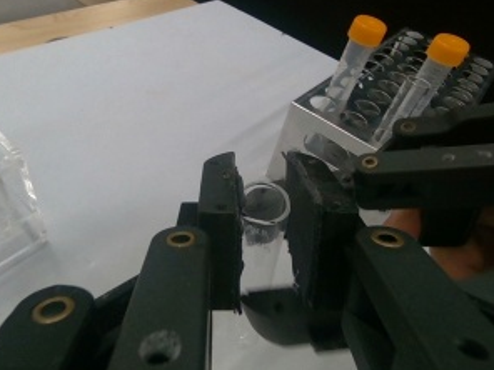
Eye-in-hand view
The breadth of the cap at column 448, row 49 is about 0.020 metres.
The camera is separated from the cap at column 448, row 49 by 0.215 metres.
